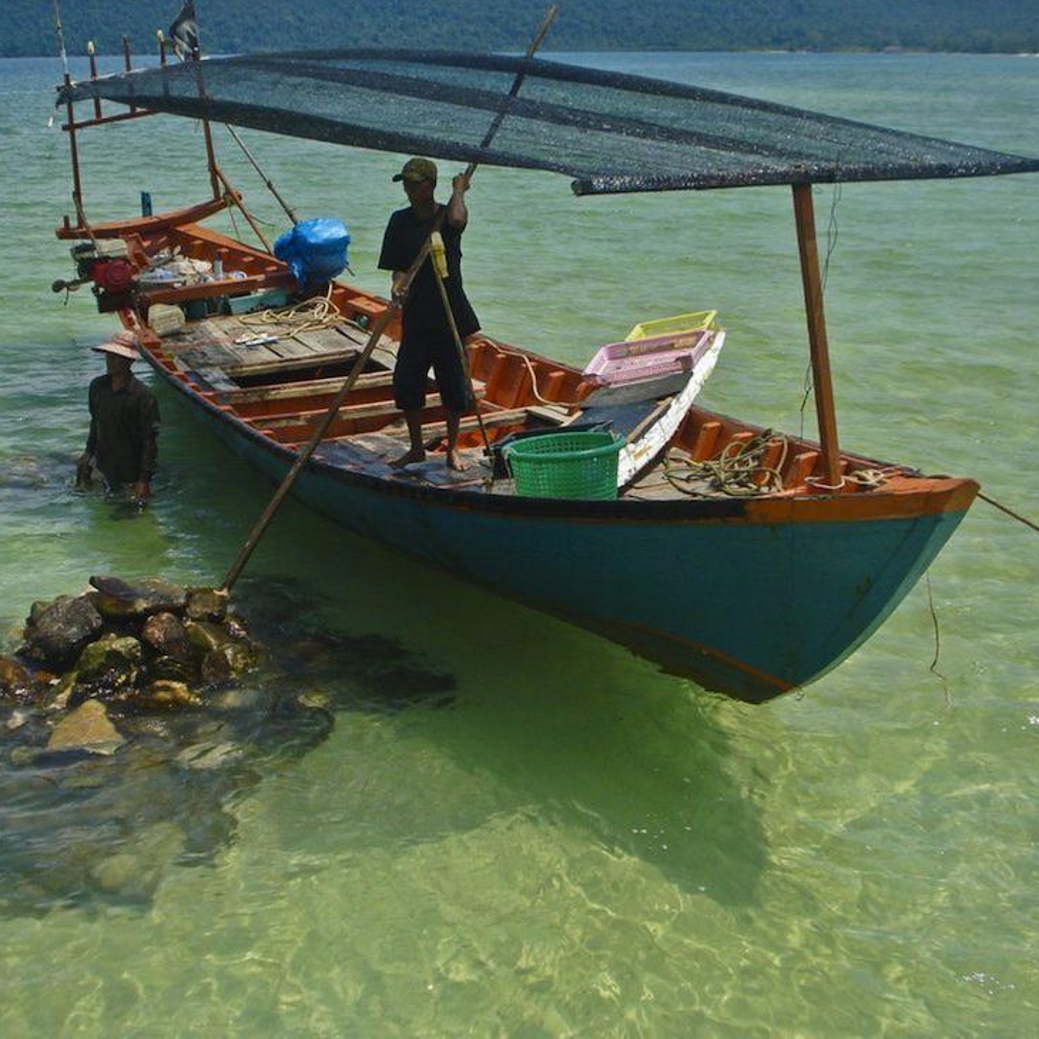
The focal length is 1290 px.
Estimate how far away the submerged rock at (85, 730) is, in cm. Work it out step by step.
Endpoints: (47, 741), (124, 741)
Physical size ≈ 36.3 cm
Size in pixels = 124 − 47 = 77 px
Depth = focal length × physical size / size in pixels = 1290 × 36.3 / 77 = 608.1 cm
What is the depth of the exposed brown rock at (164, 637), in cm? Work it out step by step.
Endpoints: (141, 634), (185, 634)
Physical size ≈ 21.9 cm
Size in pixels = 185 − 141 = 44 px
Depth = focal length × physical size / size in pixels = 1290 × 21.9 / 44 = 642.1 cm
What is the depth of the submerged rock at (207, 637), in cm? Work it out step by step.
Endpoints: (184, 626), (228, 642)
Physical size ≈ 23.9 cm
Size in pixels = √((228 − 184)² + (642 − 626)²) = 47 px
Depth = focal length × physical size / size in pixels = 1290 × 23.9 / 47 = 656.0 cm
